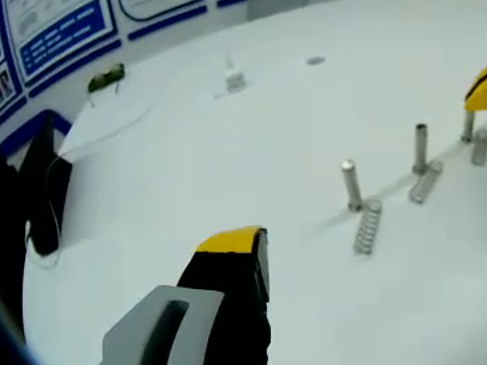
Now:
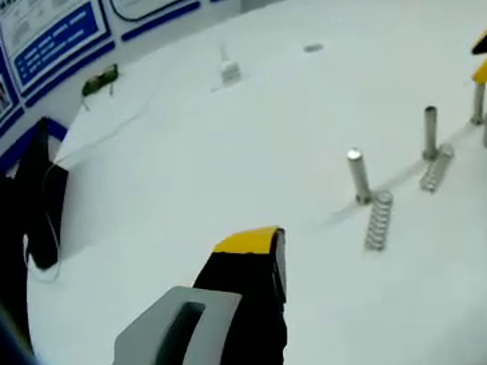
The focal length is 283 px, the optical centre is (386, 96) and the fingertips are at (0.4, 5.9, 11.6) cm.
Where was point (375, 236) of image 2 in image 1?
[364, 241]
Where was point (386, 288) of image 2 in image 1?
[372, 289]
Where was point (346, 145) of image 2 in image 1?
[341, 156]
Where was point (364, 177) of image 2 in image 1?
[357, 187]
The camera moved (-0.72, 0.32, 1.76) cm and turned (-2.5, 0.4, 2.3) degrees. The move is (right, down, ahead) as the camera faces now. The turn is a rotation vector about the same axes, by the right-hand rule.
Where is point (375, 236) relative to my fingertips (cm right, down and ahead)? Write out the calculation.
Match in image 1: (364, 241)
Lens distortion: too large to triangulate
Depth ≈ 20.4 cm
Right of the camera ≈ -0.8 cm
Down from the camera ≈ 11.1 cm
Offset = (right, down, depth) - fingertips = (-0.8, 11.1, 20.4) - (0.4, 5.9, 11.6) = (-1.2, 5.2, 8.8) cm
Is that point where the fingertips would close? no
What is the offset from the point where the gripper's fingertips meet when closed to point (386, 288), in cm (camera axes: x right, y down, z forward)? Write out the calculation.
Match in image 1: (372, 289)
Lens distortion: too large to triangulate
Depth ≈ 17.0 cm
Right of the camera ≈ 0.0 cm
Down from the camera ≈ 13.9 cm
Offset = (right, down, depth) - fingertips = (0.0, 13.9, 17.0) - (0.4, 5.9, 11.6) = (-0.4, 8.0, 5.4) cm
Is that point where the fingertips would close? no
